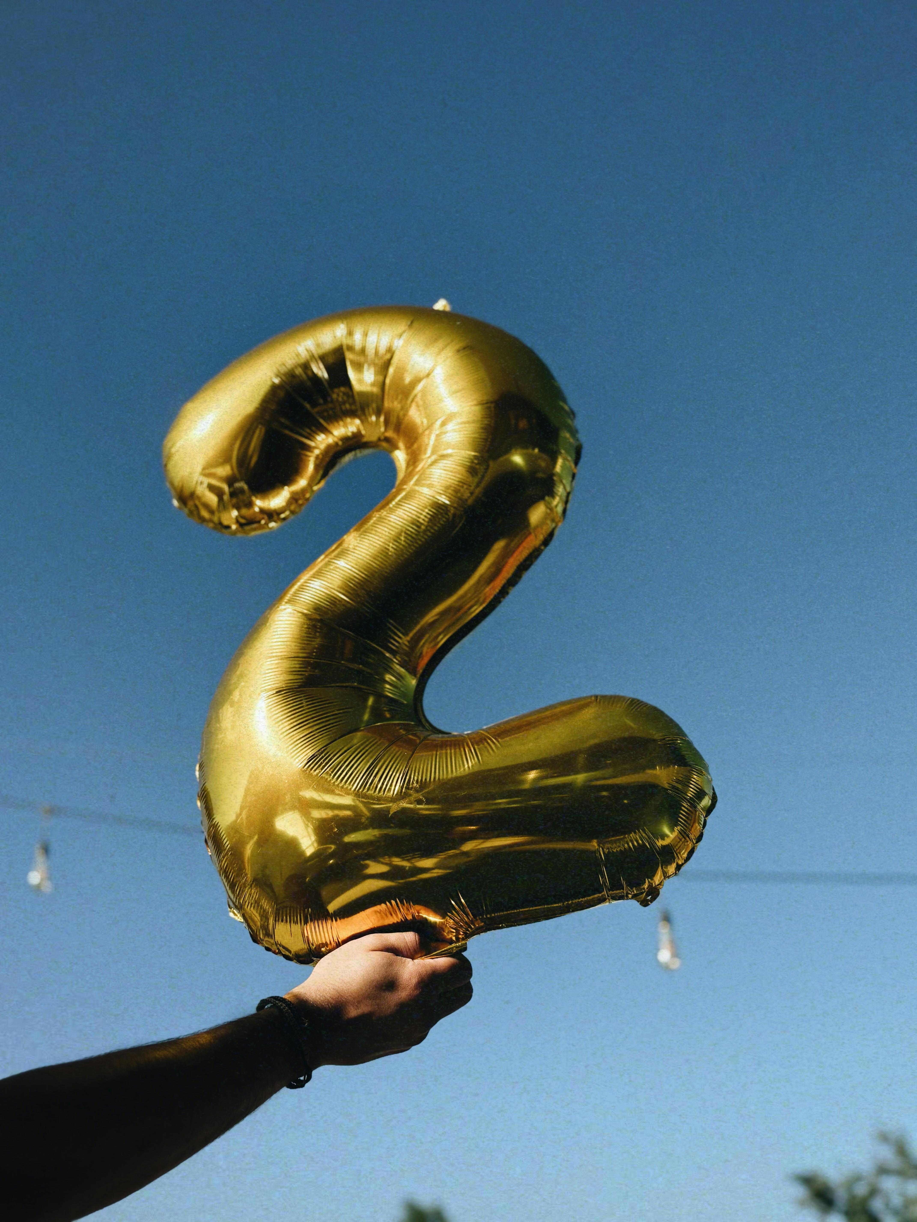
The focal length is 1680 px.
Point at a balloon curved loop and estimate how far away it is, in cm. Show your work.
Pixel: (379, 634)
Opposite edges: (335, 317), (467, 937)
Size in pixels = sqrt((467 - 335)^2 + (937 - 317)^2) = 634 px
Real size: about 45.1 cm
Distance from the camera = focal length * real size / size in pixels = 1680 * 45.1 / 634 = 119.5 cm
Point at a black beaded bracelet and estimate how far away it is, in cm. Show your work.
Pixel: (297, 1031)
Opposite edges: (279, 997), (308, 1080)
Size in pixels = sqrt((308 - 279)^2 + (1080 - 997)^2) = 88 px
Real size: about 5.5 cm
Distance from the camera = focal length * real size / size in pixels = 1680 * 5.5 / 88 = 105.0 cm
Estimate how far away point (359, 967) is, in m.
1.086
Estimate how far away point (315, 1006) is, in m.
1.066
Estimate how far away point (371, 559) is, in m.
1.233
